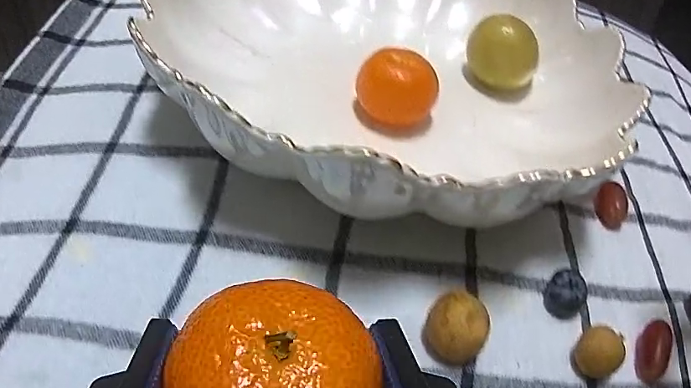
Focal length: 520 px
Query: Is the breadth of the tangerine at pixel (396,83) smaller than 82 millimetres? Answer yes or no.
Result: Yes.
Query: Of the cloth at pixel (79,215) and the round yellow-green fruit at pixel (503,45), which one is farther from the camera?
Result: The round yellow-green fruit.
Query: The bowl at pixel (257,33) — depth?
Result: 319 millimetres.
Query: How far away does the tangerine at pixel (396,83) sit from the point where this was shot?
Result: 249 millimetres.
